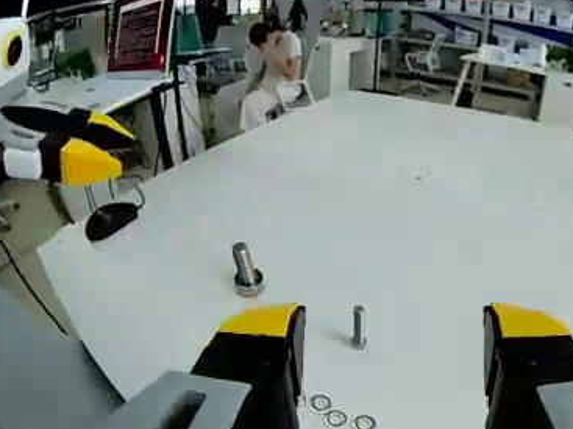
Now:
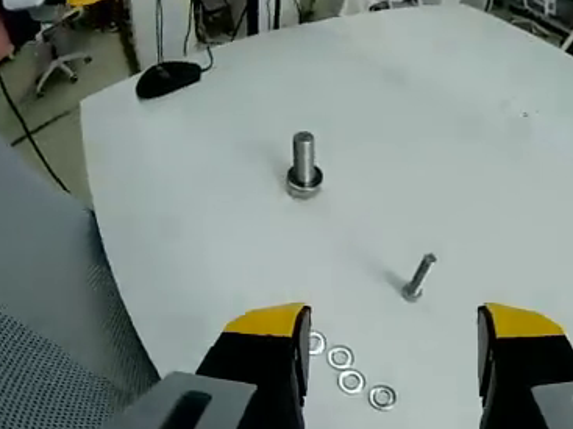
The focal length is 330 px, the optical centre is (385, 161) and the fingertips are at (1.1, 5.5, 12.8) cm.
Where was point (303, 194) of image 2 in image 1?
[251, 292]
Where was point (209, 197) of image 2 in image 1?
[177, 311]
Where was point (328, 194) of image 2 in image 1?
[270, 287]
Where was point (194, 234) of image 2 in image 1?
[174, 343]
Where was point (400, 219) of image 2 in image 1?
[334, 291]
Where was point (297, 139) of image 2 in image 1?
[235, 250]
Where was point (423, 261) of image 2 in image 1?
[355, 313]
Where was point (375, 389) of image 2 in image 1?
[356, 420]
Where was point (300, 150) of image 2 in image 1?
[240, 258]
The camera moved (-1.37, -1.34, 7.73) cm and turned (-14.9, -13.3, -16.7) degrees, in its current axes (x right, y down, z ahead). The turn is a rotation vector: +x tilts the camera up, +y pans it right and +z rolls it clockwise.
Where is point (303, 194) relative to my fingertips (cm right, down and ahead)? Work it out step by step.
Same point in image 1: (251, 292)
Lens distortion: too large to triangulate
Depth by eye ≈ 31.6 cm
Right of the camera ≈ -8.0 cm
Down from the camera ≈ 3.2 cm
From the fingertips = (right, down, depth) - fingertips = (-8.0, 3.2, 31.6) - (1.1, 5.5, 12.8) = (-9.1, -2.3, 18.8) cm
Is that point where the fingertips would close? no
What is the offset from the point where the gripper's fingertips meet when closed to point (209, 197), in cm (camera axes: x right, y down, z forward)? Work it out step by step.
Same point in image 1: (177, 311)
Lens distortion: too large to triangulate
Depth by eye ≈ 30.0 cm
Right of the camera ≈ -17.8 cm
Down from the camera ≈ 3.6 cm
From the fingertips = (right, down, depth) - fingertips = (-17.8, 3.6, 30.0) - (1.1, 5.5, 12.8) = (-18.9, -1.9, 17.2) cm
Is that point where the fingertips would close? no
